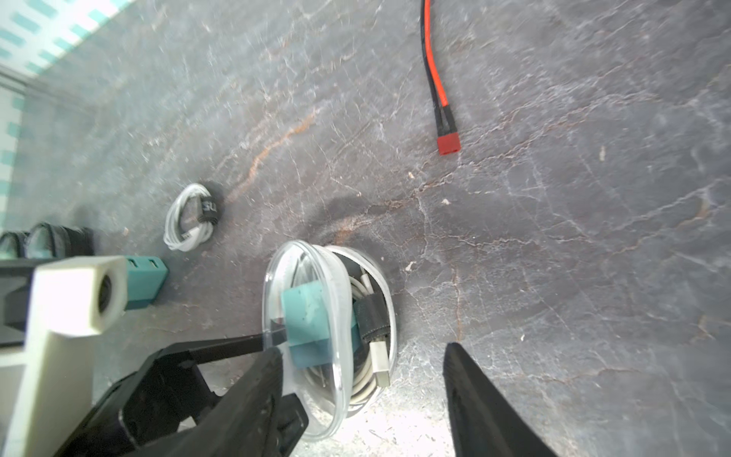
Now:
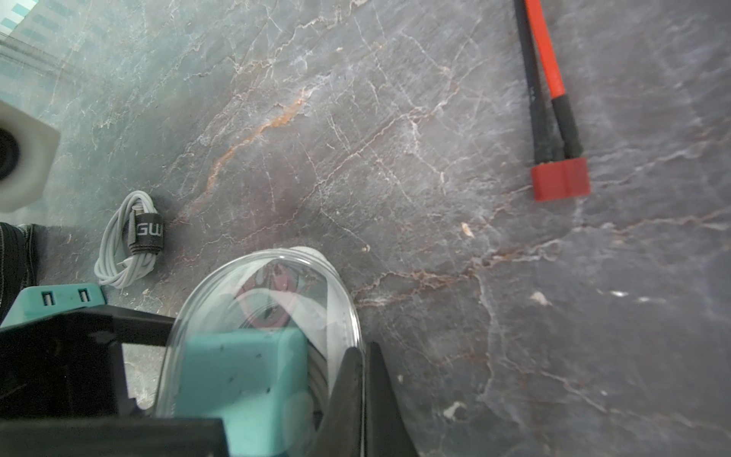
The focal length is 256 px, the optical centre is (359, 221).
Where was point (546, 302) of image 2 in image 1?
[448, 202]
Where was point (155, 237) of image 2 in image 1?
[213, 211]
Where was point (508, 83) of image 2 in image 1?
[426, 100]
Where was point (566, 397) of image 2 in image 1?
[459, 244]
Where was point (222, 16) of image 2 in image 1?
[252, 64]
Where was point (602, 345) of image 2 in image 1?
[472, 217]
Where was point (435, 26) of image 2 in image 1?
[389, 71]
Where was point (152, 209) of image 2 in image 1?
[208, 194]
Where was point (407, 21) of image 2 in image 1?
[374, 69]
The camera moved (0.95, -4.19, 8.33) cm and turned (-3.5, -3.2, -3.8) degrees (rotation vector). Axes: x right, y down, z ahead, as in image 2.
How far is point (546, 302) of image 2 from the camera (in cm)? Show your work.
Match in image 1: (448, 202)
Lens distortion: small
Corrected for the turn = (448, 202) rotated by (3.5, 3.2, 3.8) degrees = (467, 192)
Parallax in y = 192 − 302 = -110 px
Pixels from centre = 192 − 221 = -29 px
Depth = (focal length × move down − pixels from centre × move ahead) / parallax = (256 × (-4.19) − (-29) × 8.33) / (-110) = (-1072.64 − (-241.57)) / (-110) = -831.07 / (-110) = 7.6 cm
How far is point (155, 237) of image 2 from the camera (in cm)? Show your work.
Match in image 1: (213, 211)
Lens distortion: small
Corrected for the turn = (213, 211) rotated by (3.5, 3.2, 3.8) degrees = (232, 187)
Parallax in x = 232 − 155 = 77 px
Pixels from centre = 232 − 359 = -127 px
Depth = (focal length × move right − pixels from centre × move ahead) / parallax = (256 × 0.95 − (-127) × 8.33) / 77 = (243.2 − (-1057.91)) / 77 = 1301.11 / 77 = 16.9 cm
